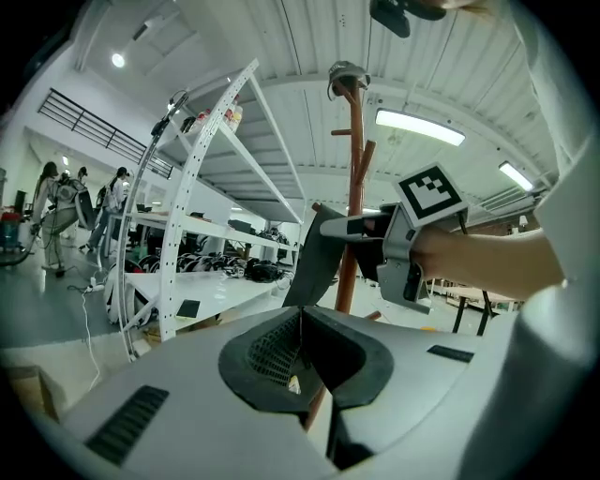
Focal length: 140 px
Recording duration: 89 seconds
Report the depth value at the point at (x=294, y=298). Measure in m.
0.2m
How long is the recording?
89 seconds
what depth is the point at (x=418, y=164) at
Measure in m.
2.1m
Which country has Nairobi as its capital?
Kenya
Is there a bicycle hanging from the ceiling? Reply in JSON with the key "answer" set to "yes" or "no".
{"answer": "no"}
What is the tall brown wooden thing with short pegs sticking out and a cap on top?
It is a wooden coat stand.
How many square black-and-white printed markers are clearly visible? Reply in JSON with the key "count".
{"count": 1}
